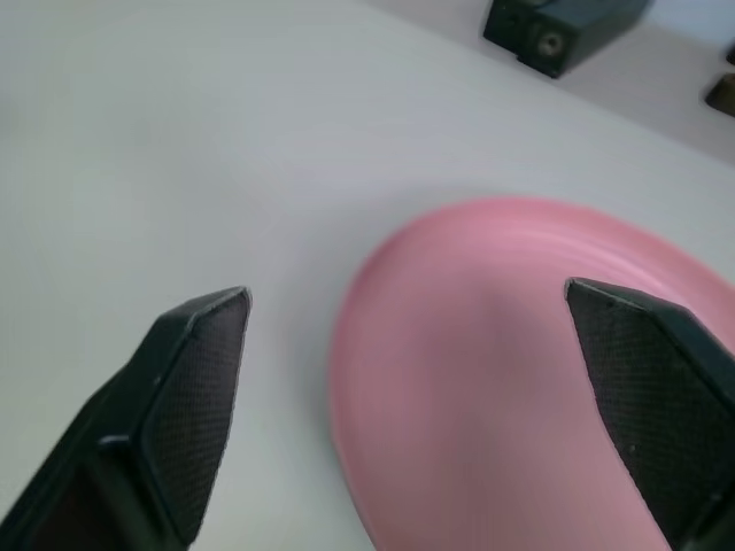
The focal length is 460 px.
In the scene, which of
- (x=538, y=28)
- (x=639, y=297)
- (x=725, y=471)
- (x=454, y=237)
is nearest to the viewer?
(x=725, y=471)

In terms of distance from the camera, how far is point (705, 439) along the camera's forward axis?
6.2cm

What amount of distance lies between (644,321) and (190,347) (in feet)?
0.24

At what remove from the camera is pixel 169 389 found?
63 mm

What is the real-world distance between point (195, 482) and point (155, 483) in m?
0.01

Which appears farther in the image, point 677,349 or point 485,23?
point 485,23

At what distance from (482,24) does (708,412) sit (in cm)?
47.3

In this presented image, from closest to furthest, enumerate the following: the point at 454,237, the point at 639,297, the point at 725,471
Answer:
the point at 725,471, the point at 639,297, the point at 454,237

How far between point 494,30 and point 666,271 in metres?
0.28

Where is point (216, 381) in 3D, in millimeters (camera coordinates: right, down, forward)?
(-26, 19, 80)

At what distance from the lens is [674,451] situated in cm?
6.8

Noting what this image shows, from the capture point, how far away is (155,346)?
0.222 feet

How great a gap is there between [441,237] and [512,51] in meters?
0.27

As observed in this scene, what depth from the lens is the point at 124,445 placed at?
56 mm

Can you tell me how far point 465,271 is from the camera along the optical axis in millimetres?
229

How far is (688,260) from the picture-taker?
0.793 feet

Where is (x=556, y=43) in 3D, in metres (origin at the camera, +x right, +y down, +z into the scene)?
(0.165, -0.196, 0.377)

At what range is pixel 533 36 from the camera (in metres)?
0.39

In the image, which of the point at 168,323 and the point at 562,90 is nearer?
the point at 168,323

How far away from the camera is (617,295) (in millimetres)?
84

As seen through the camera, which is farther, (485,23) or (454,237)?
(485,23)

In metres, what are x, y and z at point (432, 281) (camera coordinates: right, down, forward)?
(0.035, 0.003, 0.219)

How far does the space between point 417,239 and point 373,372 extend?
0.08 meters
